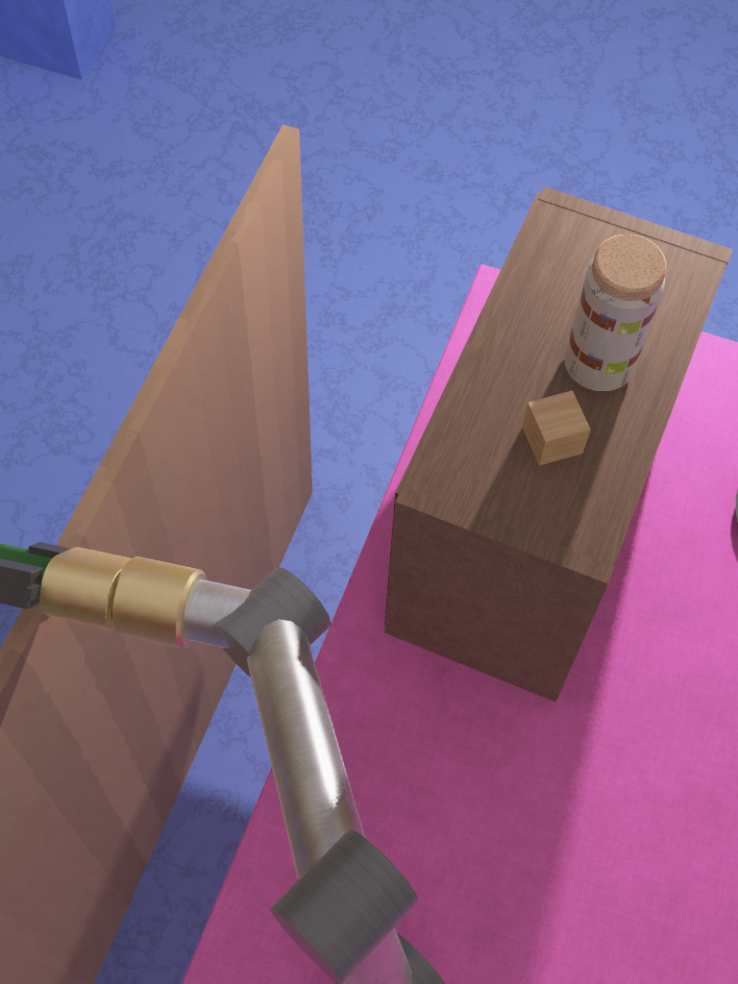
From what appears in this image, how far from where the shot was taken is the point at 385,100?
2671 mm

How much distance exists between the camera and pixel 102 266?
246.0cm

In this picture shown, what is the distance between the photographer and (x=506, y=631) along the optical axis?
120.3 cm

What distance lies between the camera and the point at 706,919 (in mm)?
1203

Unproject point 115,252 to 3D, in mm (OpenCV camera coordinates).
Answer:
(-475, -450, 2477)

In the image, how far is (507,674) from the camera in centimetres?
128.7

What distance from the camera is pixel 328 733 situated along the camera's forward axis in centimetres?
100.0

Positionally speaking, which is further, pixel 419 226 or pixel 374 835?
pixel 419 226

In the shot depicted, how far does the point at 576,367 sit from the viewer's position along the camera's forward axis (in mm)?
1114

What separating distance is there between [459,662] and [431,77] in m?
1.725

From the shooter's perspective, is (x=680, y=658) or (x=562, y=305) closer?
(x=562, y=305)

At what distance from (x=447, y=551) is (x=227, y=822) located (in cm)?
101.3

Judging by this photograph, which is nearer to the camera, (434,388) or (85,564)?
(85,564)

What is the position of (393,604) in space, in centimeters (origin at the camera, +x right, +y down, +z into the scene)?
(2.3, 10.8, 125.8)

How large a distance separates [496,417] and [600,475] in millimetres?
100

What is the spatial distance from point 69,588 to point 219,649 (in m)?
0.845

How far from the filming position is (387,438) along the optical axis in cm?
229.8
